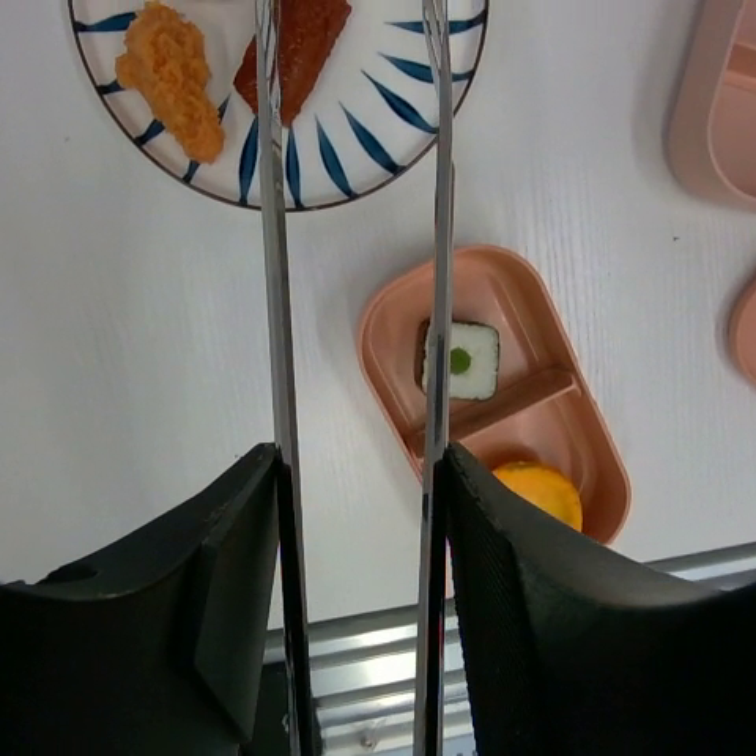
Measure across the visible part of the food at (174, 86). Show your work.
Real size ≈ 3.5 cm
Edges: (151, 109), (205, 57)
Apparent size = √((205 − 151)² + (109 − 57)²) = 75 px
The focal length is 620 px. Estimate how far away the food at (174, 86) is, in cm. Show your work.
Depth = focal length × real size ÷ apparent size = 620 × 3.5 ÷ 75 = 28.9 cm
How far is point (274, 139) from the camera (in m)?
0.312
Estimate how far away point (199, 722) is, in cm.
8.0
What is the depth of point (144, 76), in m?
0.277
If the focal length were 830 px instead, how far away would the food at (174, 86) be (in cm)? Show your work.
Depth = focal length × real size ÷ apparent size = 830 × 3.5 ÷ 75 = 38.7 cm
